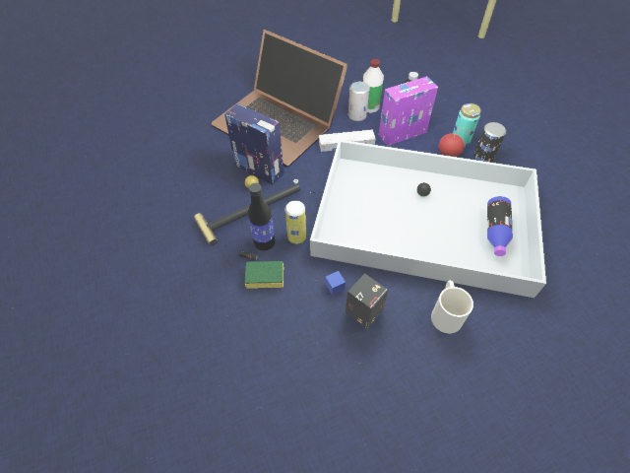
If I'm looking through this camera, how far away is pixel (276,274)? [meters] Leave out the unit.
1.16
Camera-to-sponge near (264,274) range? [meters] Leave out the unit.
1.16
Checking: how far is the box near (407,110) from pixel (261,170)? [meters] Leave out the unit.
0.50
